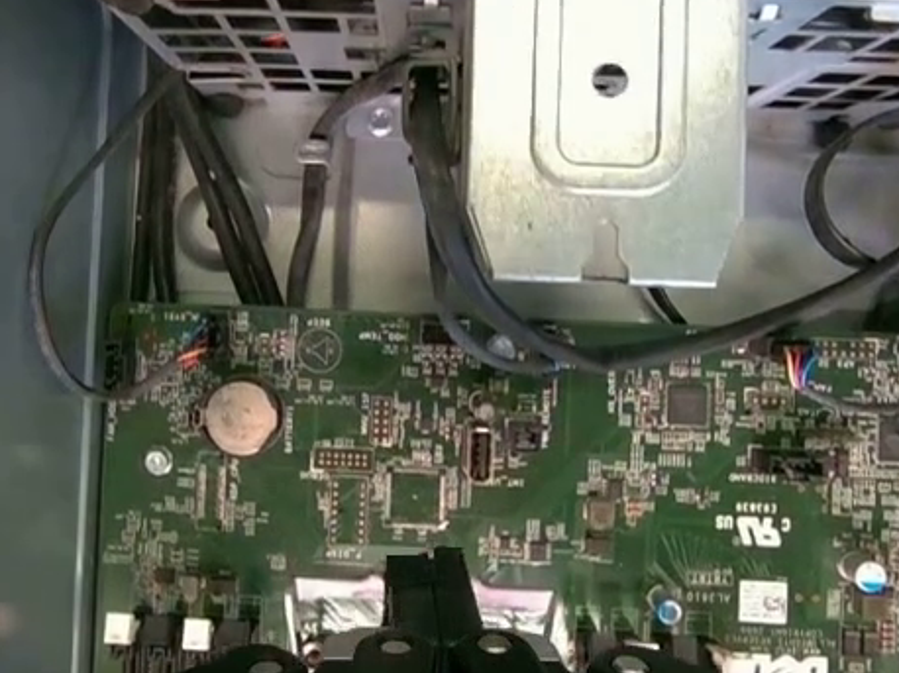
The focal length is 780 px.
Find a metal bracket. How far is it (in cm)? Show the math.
Position in the image: (607, 59)
Opposite edges: (473, 43), (743, 50)
Size in the image = √((743 − 473)² + (50 − 43)²) = 270 px
True size ≈ 4.7 cm
Depth = focal length × true size ÷ size in the image = 780 × 4.7 ÷ 270 = 13.6 cm
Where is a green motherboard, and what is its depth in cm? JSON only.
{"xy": [682, 501], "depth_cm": 21.3}
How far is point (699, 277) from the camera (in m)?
0.14
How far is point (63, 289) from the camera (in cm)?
19.6
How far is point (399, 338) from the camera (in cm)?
21.7
